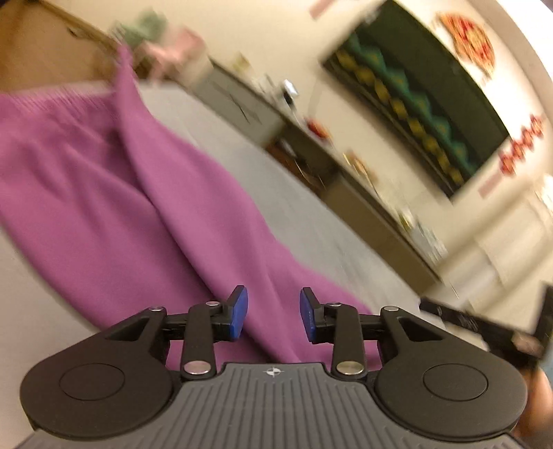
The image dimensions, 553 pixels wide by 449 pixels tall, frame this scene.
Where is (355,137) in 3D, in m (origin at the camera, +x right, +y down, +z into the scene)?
(0.609, -0.715, 1.773)

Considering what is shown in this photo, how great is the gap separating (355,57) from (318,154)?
0.778m

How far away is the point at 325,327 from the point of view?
0.313 ft

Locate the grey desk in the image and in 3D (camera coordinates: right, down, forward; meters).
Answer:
(276,207), at (0.006, -0.046, 0.458)

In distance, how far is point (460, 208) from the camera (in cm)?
177.9

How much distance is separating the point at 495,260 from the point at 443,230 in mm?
572

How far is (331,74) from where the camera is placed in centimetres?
154.5

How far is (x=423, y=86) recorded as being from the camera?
4.539 ft

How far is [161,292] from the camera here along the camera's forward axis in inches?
6.59

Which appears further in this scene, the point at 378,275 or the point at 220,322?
the point at 378,275

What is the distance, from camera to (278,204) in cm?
47.1

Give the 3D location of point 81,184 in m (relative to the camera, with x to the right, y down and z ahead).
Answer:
(-0.153, -0.040, 0.164)

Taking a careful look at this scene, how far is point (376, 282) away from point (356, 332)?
51.7 cm

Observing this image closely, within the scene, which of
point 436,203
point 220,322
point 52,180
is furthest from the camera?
point 436,203

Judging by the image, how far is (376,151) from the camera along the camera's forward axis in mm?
1778

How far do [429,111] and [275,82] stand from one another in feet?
3.798

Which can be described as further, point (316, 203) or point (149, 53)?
point (149, 53)

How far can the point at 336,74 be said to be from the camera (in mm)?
1522

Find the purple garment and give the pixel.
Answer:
[103,193]
